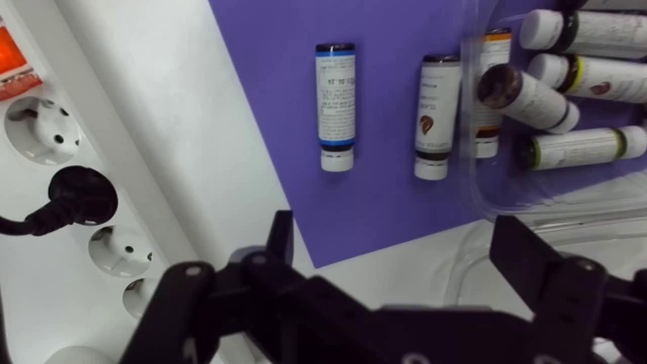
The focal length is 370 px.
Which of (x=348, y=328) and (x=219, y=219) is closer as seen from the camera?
(x=348, y=328)

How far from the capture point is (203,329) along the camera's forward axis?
10.4 cm

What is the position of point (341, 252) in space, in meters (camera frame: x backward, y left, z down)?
(-0.294, -0.013, 0.054)

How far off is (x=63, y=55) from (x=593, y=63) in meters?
0.313

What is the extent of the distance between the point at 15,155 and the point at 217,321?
0.624 ft

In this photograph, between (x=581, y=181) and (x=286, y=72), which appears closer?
(x=286, y=72)

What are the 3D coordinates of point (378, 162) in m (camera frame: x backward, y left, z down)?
(-0.267, -0.038, -0.015)

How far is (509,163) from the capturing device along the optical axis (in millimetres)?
271

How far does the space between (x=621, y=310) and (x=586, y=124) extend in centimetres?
18.7

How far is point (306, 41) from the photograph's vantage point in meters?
0.235

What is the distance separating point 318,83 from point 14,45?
16.6 centimetres

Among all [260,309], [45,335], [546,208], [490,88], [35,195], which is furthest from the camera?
[45,335]

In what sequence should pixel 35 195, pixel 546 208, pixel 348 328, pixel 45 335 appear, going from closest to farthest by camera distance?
1. pixel 348 328
2. pixel 35 195
3. pixel 546 208
4. pixel 45 335

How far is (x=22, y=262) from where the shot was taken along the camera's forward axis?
0.285 meters

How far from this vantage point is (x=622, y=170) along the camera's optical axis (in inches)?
11.01

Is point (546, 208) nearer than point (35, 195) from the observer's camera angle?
No

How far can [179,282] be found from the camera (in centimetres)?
10.2

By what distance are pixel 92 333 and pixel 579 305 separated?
0.356 meters

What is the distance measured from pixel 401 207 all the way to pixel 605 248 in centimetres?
18.0

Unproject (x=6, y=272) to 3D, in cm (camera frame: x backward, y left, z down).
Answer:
(-28.8, 24.7, 6.9)

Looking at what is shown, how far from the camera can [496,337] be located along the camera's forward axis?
0.285 ft

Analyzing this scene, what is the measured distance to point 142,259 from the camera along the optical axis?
25.8 cm

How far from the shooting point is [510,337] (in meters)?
0.087
